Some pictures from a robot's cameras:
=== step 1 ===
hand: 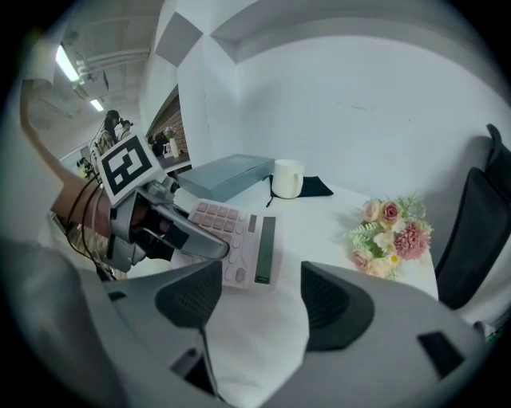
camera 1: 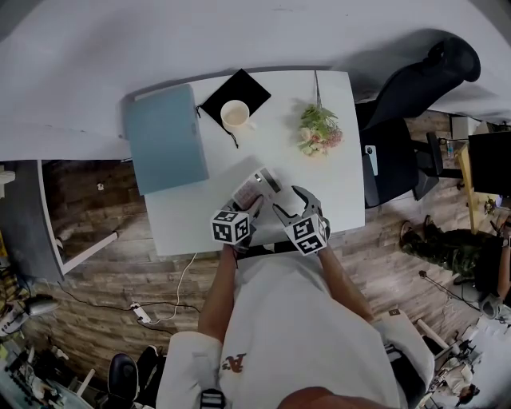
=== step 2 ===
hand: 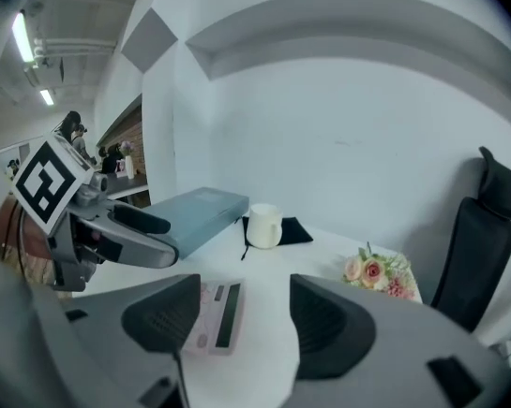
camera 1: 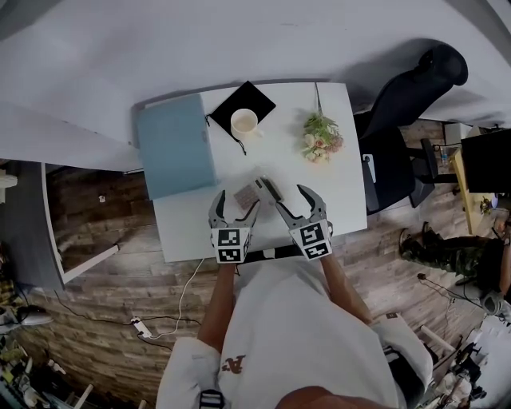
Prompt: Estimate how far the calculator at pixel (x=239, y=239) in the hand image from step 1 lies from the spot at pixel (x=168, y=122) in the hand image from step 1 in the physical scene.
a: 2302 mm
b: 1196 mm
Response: a

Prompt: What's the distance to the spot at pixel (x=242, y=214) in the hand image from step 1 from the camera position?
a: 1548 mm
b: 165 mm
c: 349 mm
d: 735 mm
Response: b

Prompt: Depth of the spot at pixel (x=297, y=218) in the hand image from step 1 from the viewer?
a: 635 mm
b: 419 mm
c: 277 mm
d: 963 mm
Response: c

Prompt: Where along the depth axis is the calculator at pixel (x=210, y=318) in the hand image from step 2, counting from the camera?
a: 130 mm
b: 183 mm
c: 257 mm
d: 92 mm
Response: b

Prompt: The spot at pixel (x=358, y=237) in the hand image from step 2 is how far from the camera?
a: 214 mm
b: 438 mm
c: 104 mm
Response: b

